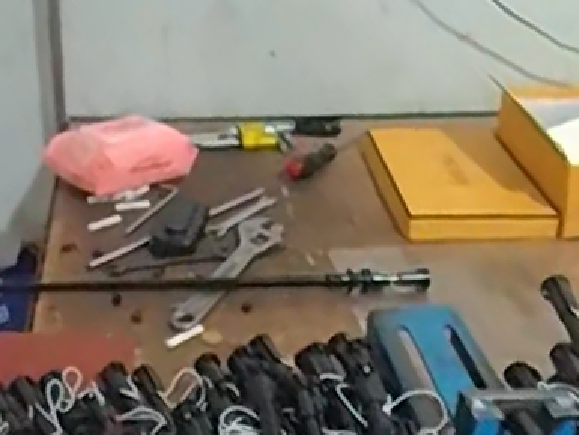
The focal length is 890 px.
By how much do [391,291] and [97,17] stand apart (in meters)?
0.793

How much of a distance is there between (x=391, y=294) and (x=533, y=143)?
380mm

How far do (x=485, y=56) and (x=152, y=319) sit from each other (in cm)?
97.4

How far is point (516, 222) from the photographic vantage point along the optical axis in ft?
3.803

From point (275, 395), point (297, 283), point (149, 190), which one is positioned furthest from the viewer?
point (149, 190)

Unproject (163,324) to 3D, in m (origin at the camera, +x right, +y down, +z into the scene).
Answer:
(-0.131, 0.111, 0.929)

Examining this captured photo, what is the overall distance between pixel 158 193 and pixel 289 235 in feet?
0.704

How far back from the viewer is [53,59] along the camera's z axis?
1530mm

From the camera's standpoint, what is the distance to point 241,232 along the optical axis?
111.6 cm

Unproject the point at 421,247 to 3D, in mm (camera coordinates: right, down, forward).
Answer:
(166, 38, 1114)

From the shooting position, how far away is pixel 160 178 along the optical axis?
125.5 centimetres

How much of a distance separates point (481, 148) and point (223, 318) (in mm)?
579

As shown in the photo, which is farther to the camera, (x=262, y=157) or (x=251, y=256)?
(x=262, y=157)

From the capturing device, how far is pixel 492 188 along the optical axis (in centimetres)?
123.2

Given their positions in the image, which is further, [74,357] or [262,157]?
[262,157]

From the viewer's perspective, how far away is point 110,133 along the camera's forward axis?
121.0 cm

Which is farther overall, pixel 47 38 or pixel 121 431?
pixel 47 38

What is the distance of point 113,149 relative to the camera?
1.180m

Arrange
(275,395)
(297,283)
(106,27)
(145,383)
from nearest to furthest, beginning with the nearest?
1. (275,395)
2. (145,383)
3. (297,283)
4. (106,27)

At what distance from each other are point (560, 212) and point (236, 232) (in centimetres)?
41.9

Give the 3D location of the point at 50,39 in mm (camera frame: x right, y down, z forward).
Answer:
(-398, -295, 1492)

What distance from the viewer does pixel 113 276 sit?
1011 millimetres

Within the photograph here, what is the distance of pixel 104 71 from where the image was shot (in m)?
1.605
